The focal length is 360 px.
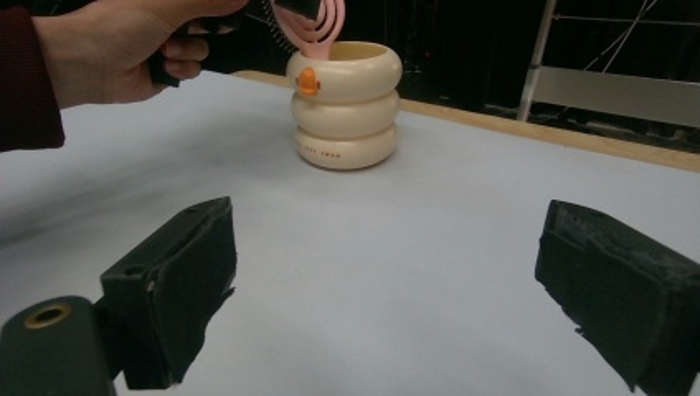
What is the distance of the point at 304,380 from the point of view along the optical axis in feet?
0.567

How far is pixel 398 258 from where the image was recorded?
24.0 cm

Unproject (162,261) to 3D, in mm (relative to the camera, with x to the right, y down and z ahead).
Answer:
(-34, 12, 64)

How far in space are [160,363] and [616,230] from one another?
92mm

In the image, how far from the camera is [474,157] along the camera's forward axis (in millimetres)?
355

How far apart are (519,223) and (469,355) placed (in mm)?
125

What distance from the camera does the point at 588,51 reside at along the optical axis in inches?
63.75

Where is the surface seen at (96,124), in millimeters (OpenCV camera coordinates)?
(-320, -92, 451)

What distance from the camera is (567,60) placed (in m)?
1.681

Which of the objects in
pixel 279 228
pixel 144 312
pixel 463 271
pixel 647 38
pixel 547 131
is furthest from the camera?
pixel 647 38

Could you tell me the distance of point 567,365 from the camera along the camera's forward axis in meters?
0.175

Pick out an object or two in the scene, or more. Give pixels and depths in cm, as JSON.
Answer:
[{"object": "cream ringed cup", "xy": [347, 103], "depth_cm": 29.8}]

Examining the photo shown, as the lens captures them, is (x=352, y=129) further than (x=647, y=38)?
No

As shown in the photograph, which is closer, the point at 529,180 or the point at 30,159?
the point at 529,180

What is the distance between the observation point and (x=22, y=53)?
209mm

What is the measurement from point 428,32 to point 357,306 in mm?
2018

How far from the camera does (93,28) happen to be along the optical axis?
0.225 m

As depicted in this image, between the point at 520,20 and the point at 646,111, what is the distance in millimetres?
633
